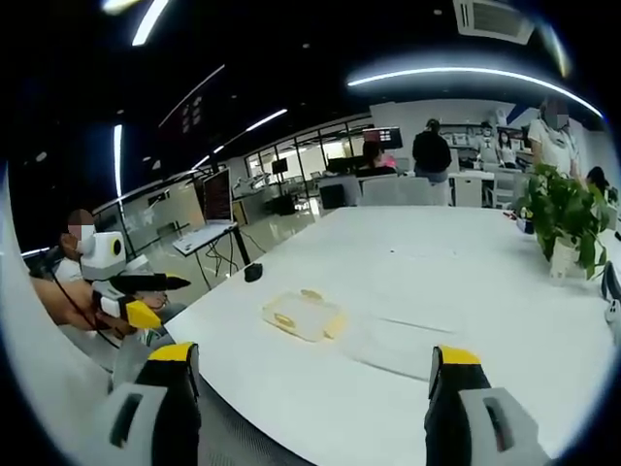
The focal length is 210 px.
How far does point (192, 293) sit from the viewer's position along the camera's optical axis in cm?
225.9

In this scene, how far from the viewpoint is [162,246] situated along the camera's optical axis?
5075 mm

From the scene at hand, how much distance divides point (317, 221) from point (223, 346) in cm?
85.6

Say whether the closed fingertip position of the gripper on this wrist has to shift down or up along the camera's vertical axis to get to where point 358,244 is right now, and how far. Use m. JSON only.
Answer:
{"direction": "up", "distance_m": 0.069}

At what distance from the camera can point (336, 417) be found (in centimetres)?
21.0

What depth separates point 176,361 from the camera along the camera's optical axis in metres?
0.071

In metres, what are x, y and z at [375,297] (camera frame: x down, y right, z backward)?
(0.114, 0.144, -0.444)

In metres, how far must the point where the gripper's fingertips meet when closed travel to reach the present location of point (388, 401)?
0.208

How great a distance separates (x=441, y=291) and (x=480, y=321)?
130 mm

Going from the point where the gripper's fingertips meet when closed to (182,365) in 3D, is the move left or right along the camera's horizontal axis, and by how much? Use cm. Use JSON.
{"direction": "left", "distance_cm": 7.2}

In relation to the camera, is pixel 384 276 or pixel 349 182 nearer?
pixel 384 276

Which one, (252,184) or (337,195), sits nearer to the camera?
(337,195)

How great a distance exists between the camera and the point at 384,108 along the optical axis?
397.5 centimetres

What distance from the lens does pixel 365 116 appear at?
15.253 feet

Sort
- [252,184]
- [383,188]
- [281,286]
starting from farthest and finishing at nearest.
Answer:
[252,184] > [383,188] > [281,286]

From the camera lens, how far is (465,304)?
1.090 ft

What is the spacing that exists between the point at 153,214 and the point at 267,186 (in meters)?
3.475

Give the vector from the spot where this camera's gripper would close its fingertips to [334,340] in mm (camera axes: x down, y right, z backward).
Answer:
(119, 31, -229)

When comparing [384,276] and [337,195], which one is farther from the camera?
[337,195]

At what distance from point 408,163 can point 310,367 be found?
4.853m

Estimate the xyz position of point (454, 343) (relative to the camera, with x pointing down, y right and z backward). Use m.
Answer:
(0.165, 0.247, -0.262)

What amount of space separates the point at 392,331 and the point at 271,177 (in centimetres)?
580.3

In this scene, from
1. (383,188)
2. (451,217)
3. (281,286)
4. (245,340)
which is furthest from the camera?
(383,188)

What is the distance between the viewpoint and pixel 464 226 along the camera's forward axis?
0.667 m

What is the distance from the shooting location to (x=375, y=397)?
0.226 m

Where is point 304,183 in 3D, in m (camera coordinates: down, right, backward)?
(-1.827, -0.223, -5.658)

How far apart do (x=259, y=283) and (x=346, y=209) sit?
850mm
